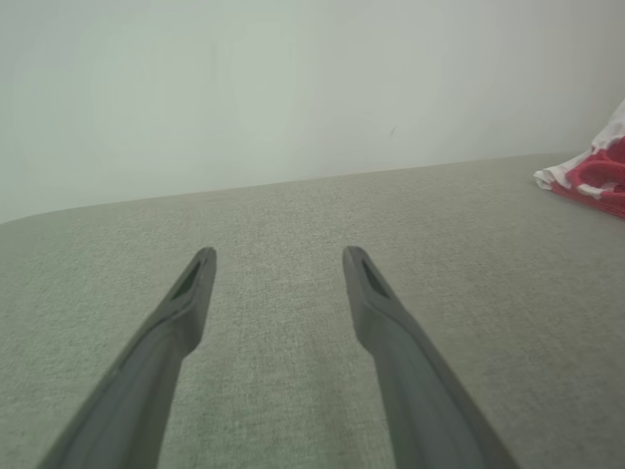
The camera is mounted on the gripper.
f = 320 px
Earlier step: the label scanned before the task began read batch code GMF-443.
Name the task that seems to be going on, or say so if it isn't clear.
Unclear; possibly handling a cloth
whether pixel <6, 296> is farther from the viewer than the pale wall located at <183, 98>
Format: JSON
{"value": false}
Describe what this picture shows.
Two dark gripper fingers extend over a mostly empty grey-green surface in front of a pale wall, with a red and white cloth-like item partly visible at the right edge.
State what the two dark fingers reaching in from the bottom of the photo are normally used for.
Gripping and picking up objects
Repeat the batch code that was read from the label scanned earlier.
The batch code was GMF-443.
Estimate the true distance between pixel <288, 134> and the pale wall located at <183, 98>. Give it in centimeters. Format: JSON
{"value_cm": 17.3}
